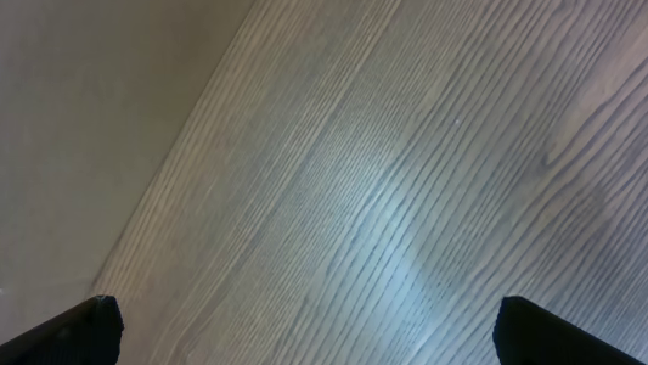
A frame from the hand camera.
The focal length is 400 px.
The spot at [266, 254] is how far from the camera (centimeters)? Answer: I'd say 44.9 cm.
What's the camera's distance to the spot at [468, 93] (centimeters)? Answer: The camera is 39.9 cm from the spot at [468, 93].
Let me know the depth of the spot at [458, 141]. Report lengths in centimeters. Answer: It's 39.8 cm away.
